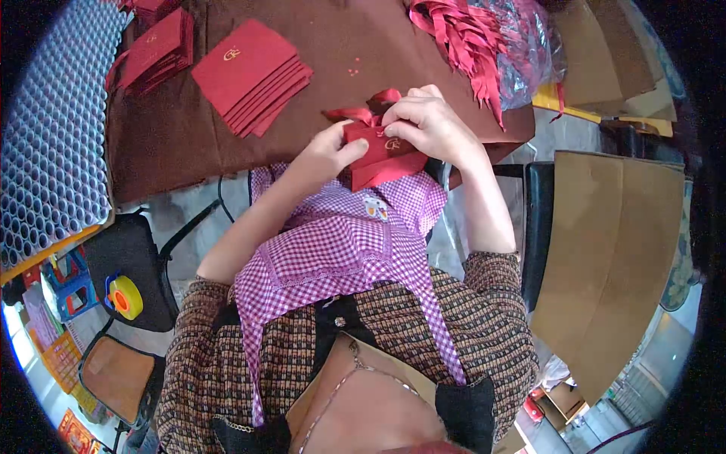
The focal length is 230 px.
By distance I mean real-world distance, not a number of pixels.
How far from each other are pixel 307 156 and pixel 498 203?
26.1cm

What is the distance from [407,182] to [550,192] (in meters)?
0.432

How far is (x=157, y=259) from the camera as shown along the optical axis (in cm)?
45.4

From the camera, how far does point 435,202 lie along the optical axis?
16.74 inches

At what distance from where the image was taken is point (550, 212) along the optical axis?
46.8 centimetres

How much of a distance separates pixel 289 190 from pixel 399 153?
18.0cm

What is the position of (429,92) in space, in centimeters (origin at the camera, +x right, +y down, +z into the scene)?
(9.8, -16.9, 25.2)

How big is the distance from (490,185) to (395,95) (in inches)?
6.96

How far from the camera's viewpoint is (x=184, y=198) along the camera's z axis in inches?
31.87

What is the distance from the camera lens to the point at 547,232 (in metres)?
0.484

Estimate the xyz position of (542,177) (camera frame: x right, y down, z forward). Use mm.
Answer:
(499, -125, 454)

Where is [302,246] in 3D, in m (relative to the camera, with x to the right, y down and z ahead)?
(-0.055, 0.023, 0.253)

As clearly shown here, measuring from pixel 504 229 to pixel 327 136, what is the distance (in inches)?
11.00

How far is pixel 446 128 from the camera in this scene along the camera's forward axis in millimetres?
224

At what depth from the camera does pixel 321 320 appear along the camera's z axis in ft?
0.637

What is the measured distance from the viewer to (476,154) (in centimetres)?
23.9

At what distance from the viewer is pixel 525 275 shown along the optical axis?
1.787ft
